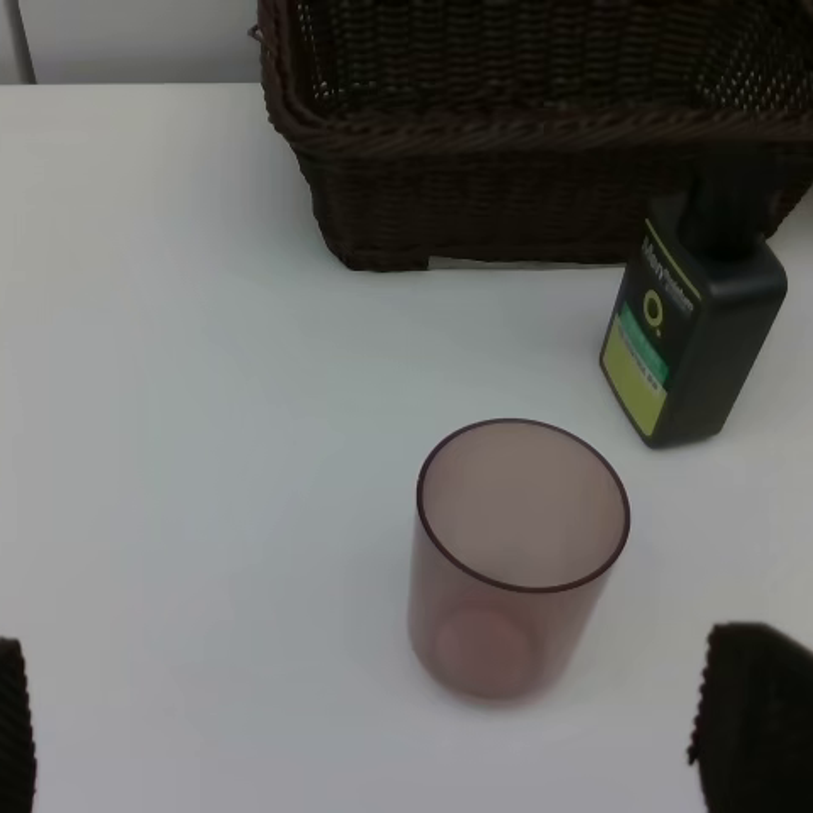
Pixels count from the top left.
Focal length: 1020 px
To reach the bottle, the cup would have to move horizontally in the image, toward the right.
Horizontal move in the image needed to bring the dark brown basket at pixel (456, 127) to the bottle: right.
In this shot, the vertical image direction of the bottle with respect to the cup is up.
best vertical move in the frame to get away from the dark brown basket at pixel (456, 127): down
